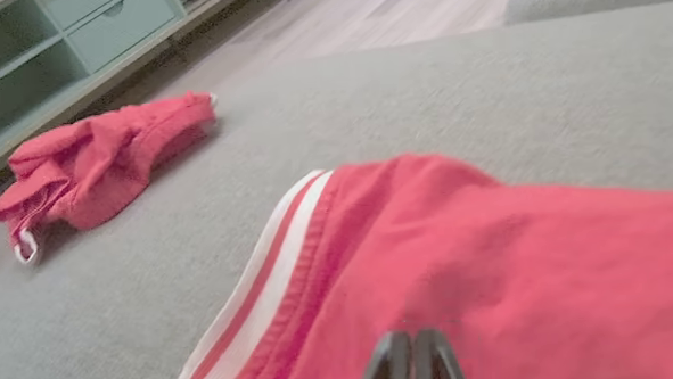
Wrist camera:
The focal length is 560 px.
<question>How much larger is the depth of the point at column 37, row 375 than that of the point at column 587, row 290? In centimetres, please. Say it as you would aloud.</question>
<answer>Nineteen centimetres</answer>
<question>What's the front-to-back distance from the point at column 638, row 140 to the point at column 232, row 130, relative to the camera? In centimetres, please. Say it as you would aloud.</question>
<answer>Twenty-four centimetres</answer>
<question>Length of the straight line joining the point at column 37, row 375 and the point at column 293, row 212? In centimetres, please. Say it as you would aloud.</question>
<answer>Twenty centimetres</answer>
